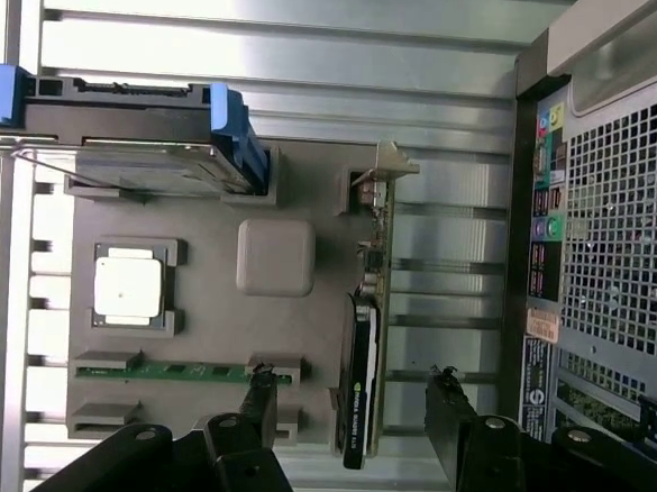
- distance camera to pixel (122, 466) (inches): 3.3
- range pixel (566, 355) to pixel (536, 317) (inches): 1.2
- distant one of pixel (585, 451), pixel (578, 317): pixel (578, 317)
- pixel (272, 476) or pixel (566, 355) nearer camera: pixel (272, 476)
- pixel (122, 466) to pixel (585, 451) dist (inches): 3.6
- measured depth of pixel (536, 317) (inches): 11.2
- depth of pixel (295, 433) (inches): 11.1
